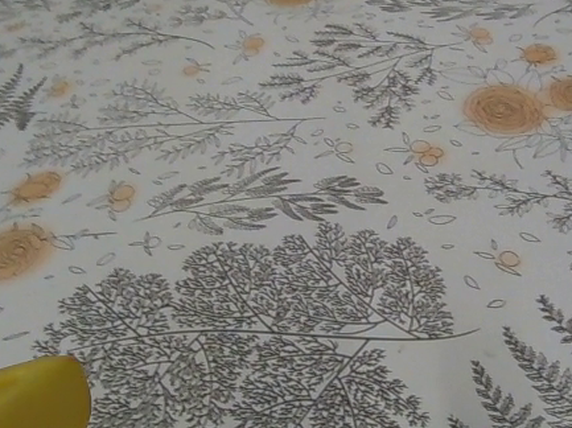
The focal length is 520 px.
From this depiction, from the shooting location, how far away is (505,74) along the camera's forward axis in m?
0.271

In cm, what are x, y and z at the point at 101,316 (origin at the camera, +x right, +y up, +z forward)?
(-7.1, -3.9, 21.1)

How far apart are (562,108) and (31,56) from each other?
0.324m

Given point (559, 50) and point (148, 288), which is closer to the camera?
point (148, 288)

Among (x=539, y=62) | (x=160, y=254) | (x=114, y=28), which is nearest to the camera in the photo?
(x=160, y=254)

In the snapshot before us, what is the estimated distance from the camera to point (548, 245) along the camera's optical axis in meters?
0.200

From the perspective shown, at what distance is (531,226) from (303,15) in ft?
0.689

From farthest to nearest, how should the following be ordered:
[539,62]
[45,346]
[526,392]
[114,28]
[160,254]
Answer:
1. [114,28]
2. [539,62]
3. [160,254]
4. [45,346]
5. [526,392]

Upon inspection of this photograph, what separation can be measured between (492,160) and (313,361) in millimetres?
125

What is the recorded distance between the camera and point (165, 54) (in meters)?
0.325

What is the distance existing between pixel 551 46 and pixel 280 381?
0.243m

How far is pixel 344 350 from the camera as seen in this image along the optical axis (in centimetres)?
18.6

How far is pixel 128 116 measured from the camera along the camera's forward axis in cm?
28.9

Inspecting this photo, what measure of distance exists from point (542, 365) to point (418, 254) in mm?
61

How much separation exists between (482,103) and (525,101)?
22mm

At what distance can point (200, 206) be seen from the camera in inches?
9.43

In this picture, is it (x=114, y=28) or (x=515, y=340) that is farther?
(x=114, y=28)

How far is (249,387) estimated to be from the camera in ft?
0.601

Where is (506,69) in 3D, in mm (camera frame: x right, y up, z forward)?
(124, 81, 275)

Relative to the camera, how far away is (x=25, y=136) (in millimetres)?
289

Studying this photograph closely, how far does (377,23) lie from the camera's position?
1.051 feet

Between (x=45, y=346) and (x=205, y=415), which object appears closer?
(x=205, y=415)

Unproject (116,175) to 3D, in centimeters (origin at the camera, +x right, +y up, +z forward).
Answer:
(-8.2, 1.9, 26.1)
